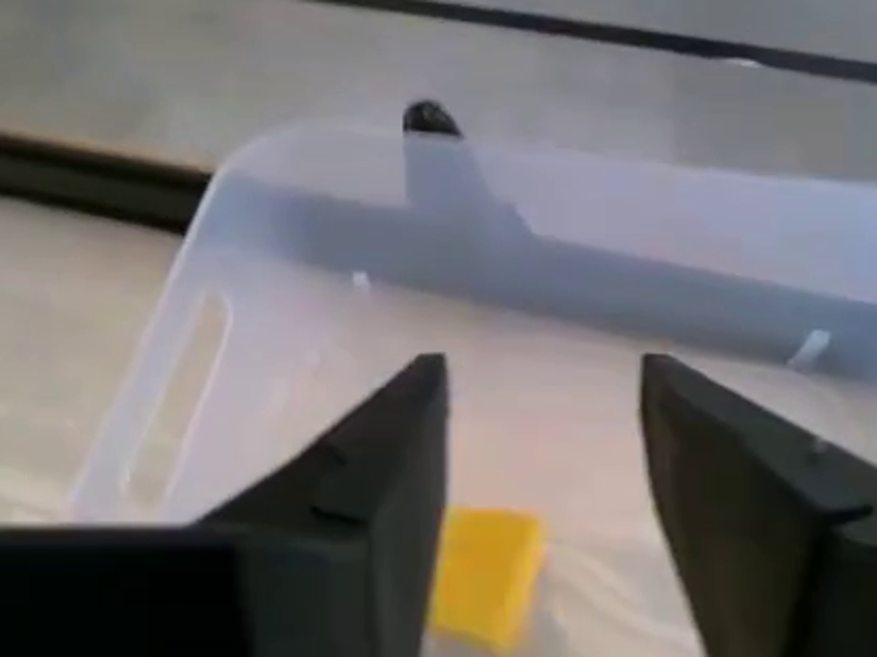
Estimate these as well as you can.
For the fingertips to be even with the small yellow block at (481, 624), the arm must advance 3.9 cm.
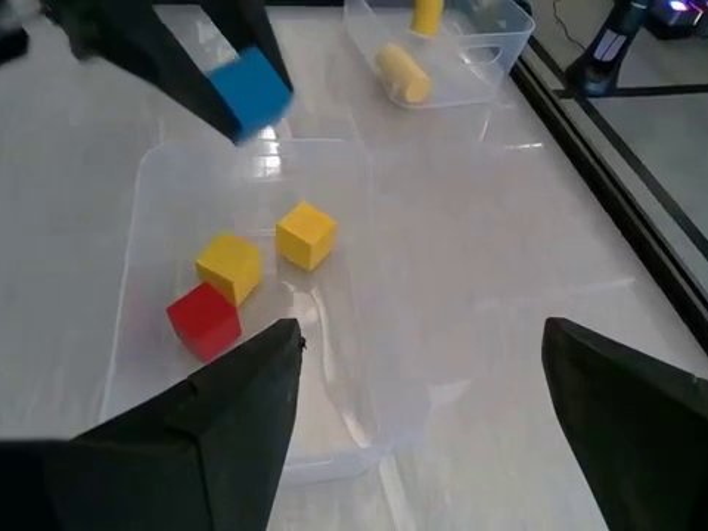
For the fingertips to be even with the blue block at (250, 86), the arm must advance 14.0 cm.
